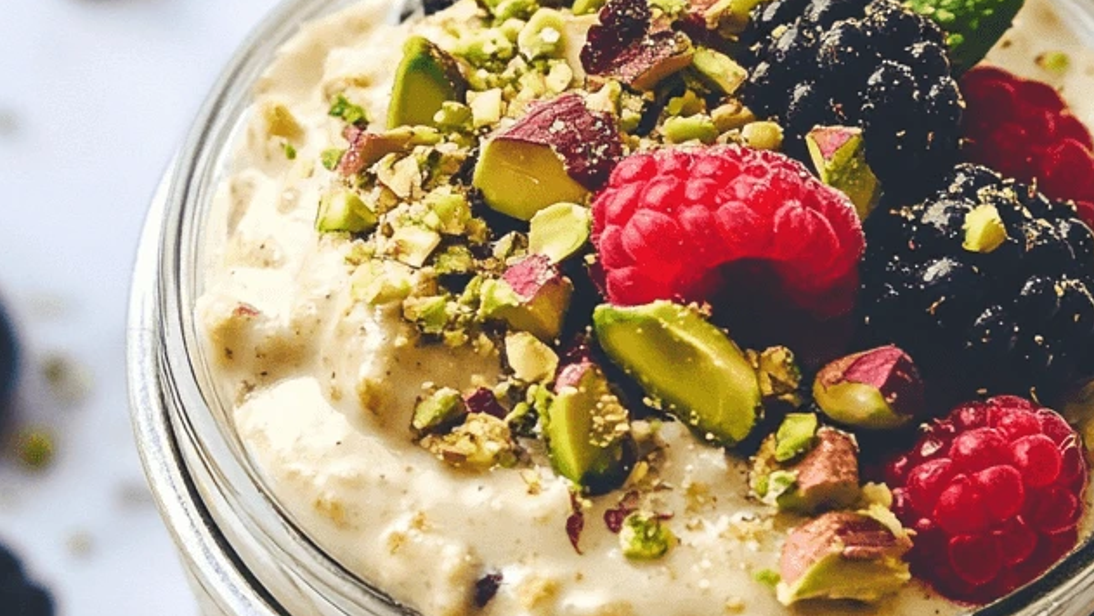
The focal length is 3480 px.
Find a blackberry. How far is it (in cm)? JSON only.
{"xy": [989, 290], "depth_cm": 26.2}
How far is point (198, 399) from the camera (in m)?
0.273
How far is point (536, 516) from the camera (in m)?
0.260
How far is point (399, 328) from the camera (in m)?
0.268
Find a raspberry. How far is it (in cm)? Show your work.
Location: (727, 231)
Edge pixels: (593, 210), (862, 254)
Span in pixels = √((862 - 593)² + (254 - 210)²) = 273 px
Real span ≈ 2.1 cm
Depth = focal length · real span / span in pixels = 3480 · 2.1 / 273 = 26.8 cm
